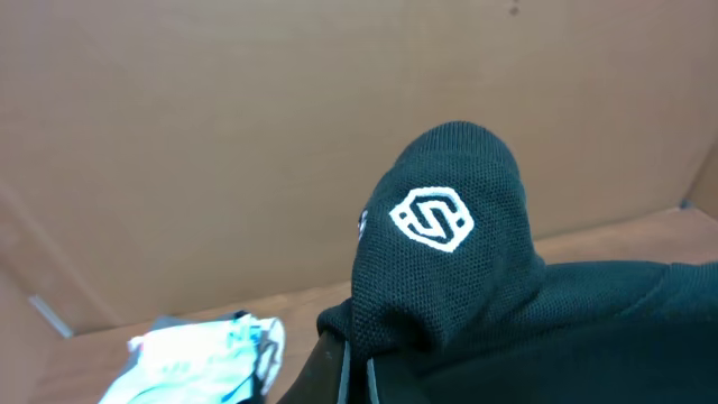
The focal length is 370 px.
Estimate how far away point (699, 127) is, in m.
0.85
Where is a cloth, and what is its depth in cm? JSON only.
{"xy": [208, 363], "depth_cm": 57.1}
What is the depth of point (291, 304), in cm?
82.2
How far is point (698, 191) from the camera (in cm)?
96.7
